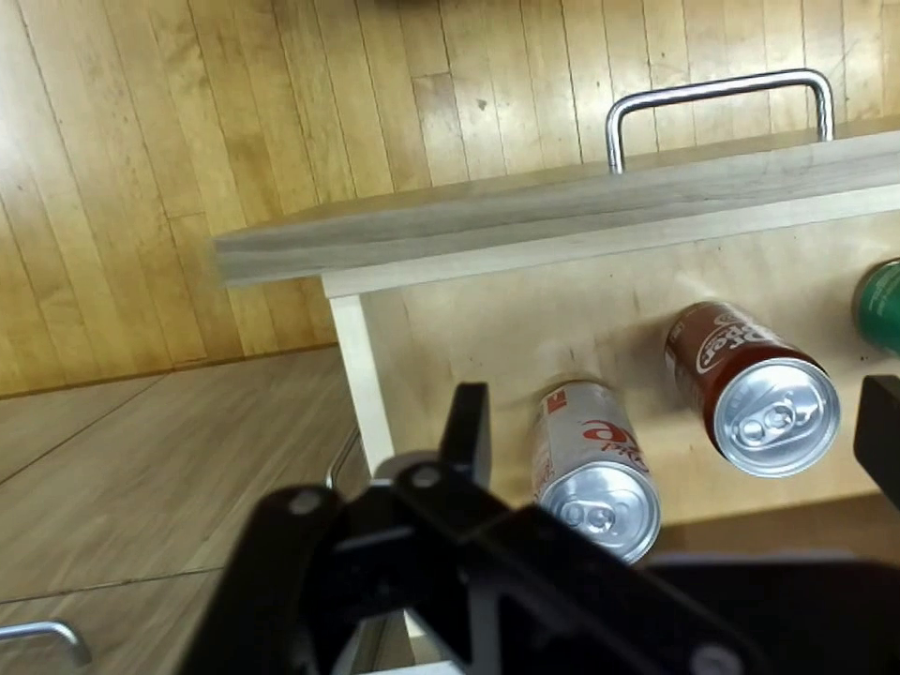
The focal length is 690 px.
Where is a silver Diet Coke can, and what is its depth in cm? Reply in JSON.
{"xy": [591, 476], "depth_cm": 28.5}
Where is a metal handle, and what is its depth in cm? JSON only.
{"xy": [16, 631], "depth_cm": 39.4}
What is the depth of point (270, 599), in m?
0.088
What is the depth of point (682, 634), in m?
0.074
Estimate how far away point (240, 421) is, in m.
0.755
